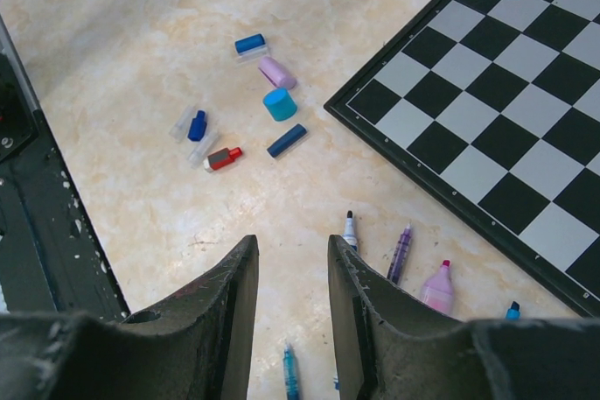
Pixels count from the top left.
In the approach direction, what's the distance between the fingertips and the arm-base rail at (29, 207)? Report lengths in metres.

0.193

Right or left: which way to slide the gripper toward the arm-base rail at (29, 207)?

left

